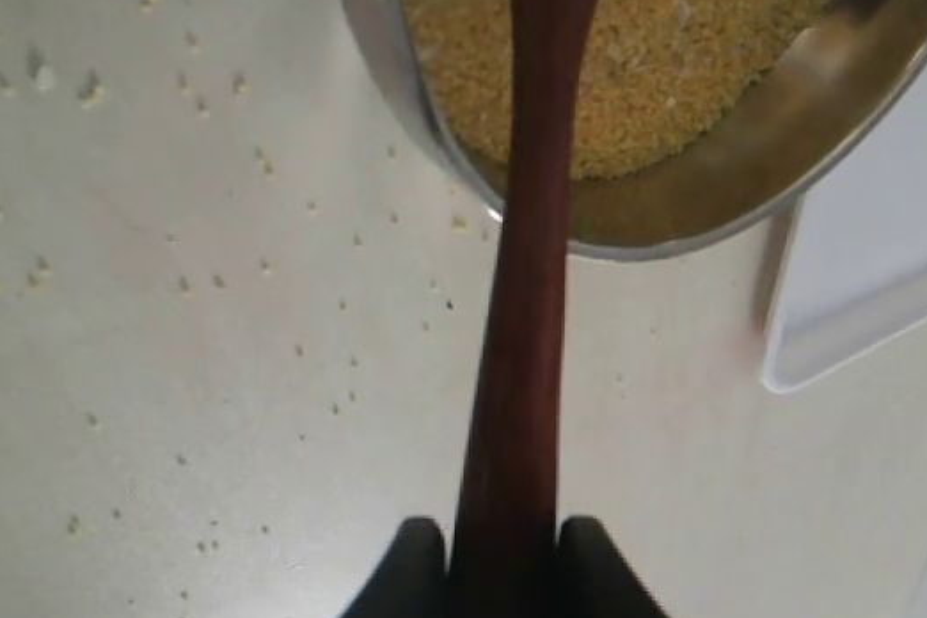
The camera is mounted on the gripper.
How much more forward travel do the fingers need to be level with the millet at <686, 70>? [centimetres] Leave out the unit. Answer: 8.1
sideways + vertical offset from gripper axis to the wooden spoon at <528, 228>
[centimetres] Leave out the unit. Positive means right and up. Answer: +0.4, +4.7
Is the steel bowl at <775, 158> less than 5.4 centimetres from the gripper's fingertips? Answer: nope
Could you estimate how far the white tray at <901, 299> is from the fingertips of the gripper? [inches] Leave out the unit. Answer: 12.8
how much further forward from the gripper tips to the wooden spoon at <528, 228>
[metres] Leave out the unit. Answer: 0.009
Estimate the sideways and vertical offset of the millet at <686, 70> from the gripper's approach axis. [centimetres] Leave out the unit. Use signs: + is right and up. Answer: +3.8, +6.3
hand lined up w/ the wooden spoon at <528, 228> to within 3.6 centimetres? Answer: nope
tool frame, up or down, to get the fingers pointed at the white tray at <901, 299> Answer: down
